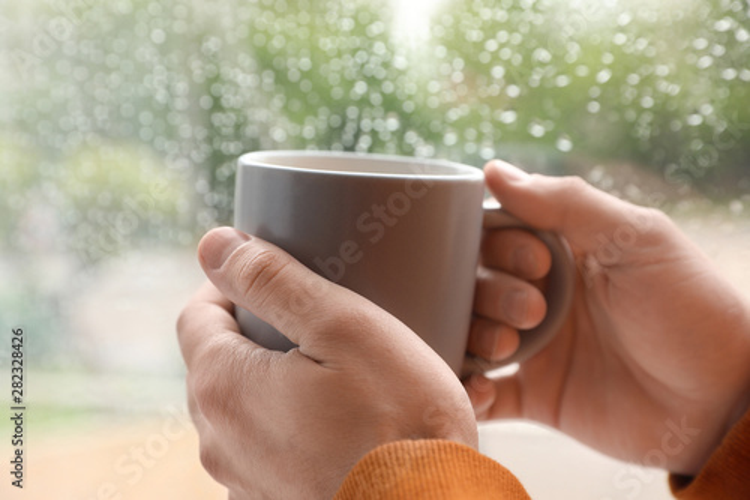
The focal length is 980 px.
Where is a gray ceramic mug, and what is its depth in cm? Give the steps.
Position in the image: (390, 239)
Edge pixels: (237, 182), (567, 308)
Size in pixels = √((567 - 237)² + (308 - 182)²) = 353 px
Actual size ≈ 12.0 cm
Distance = focal length · actual size / size in pixels = 980 · 12.0 / 353 = 33.3 cm
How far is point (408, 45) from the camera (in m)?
0.474
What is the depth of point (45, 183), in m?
0.466
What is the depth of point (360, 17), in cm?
47.2
